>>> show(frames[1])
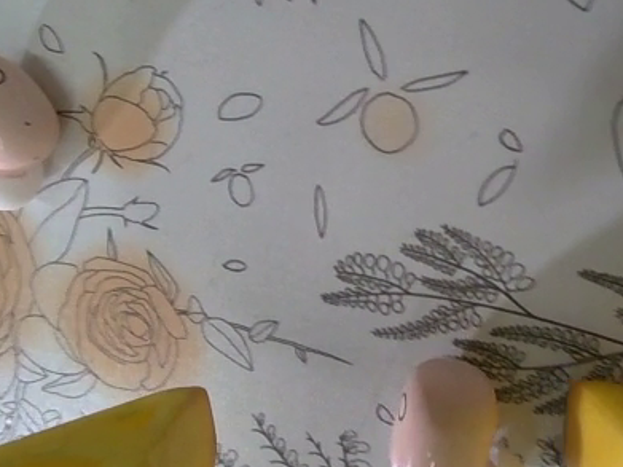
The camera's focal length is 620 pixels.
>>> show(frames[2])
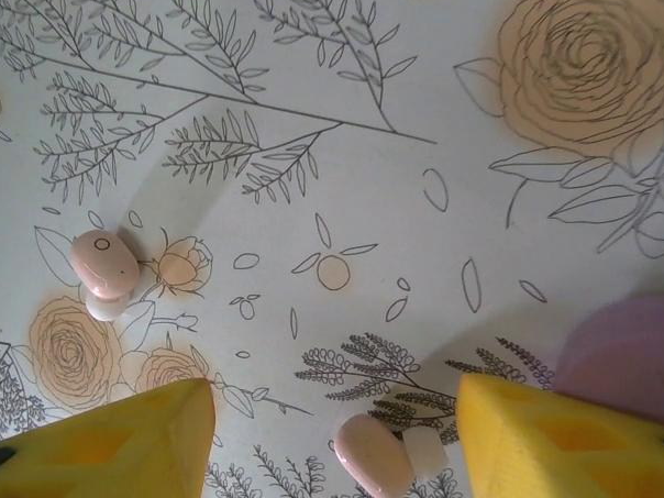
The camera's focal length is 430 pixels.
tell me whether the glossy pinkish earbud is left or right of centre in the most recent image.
left
